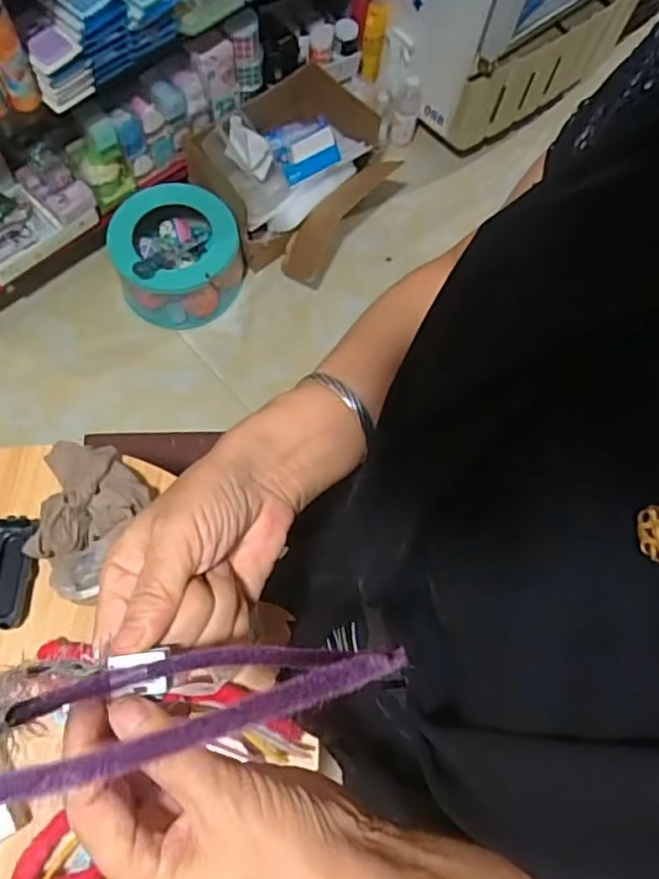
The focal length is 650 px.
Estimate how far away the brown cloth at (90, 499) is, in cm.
65.7
